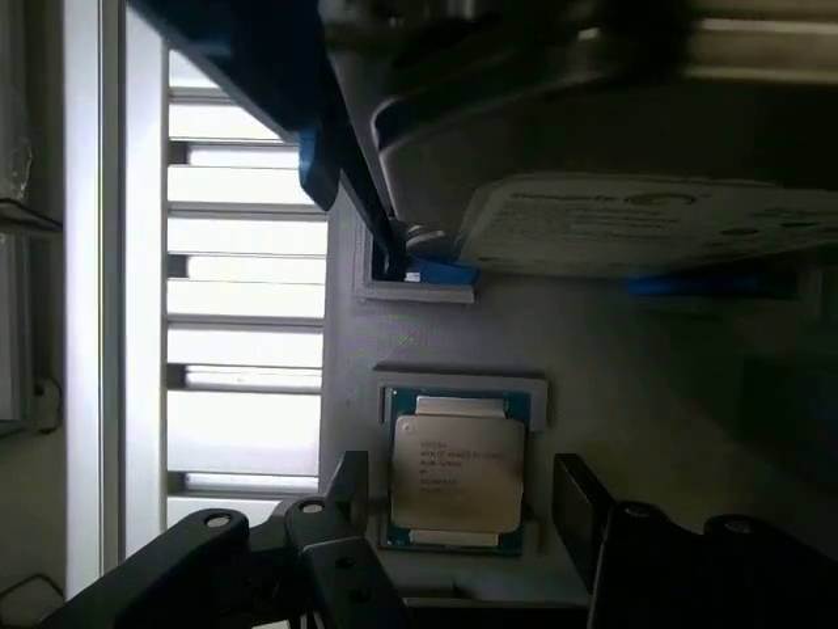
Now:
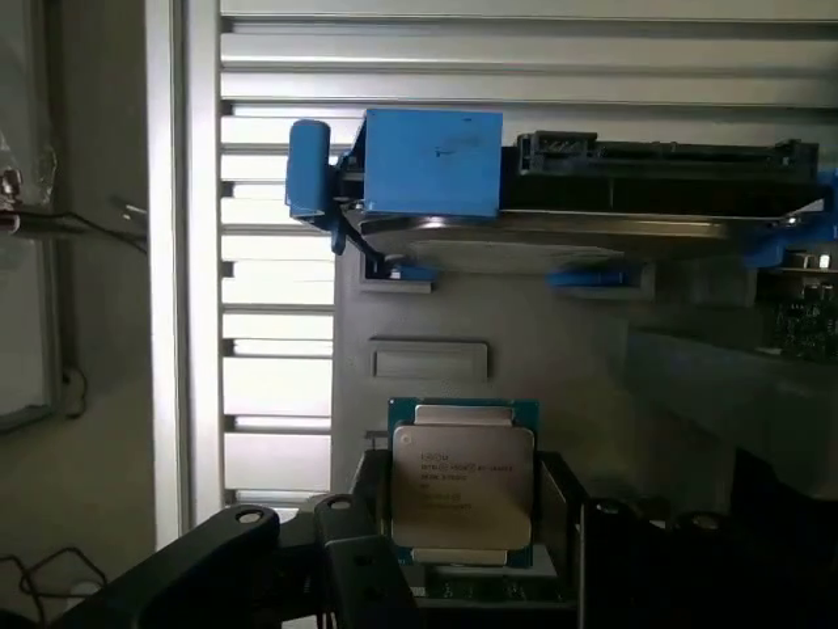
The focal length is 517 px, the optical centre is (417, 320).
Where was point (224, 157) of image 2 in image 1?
[173, 108]
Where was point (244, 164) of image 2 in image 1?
[199, 118]
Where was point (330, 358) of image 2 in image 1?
[318, 393]
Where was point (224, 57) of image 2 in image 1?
out of view
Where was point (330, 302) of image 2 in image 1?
[319, 314]
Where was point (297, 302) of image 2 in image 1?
[273, 313]
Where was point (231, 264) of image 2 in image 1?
[182, 259]
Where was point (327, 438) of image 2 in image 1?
hidden
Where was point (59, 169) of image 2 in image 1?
[38, 164]
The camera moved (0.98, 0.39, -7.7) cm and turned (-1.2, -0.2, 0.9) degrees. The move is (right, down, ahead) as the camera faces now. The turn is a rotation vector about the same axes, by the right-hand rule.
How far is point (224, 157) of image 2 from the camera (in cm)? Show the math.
In image 1: (173, 108)
Lens distortion: small
Corrected for the turn = (173, 108) rotated by (1.2, 0.2, -0.9) degrees = (170, 99)
Parallax in y = 99 - 157 = -58 px
Pixels from centre = 99 - 320 = -221 px
Depth = (focal length * move down - pixels from centre * move ahead) / parallax = (517 * 0.39 - (-221) * (-7.7)) / (-58) = (201.63 - 1701.7) / (-58) = -1500.07 / (-58) = 25.9 cm
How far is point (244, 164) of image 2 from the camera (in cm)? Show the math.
In image 1: (199, 118)
Lens distortion: small
Corrected for the turn = (199, 118) rotated by (1.2, 0.2, -0.9) degrees = (196, 109)
Parallax in y = 109 - 164 = -55 px
Pixels from centre = 109 - 320 = -211 px
Depth = (focal length * move down - pixels from centre * move ahead) / parallax = (517 * 0.39 - (-211) * (-7.7)) / (-55) = (201.63 - 1624.7) / (-55) = -1423.07 / (-55) = 25.9 cm
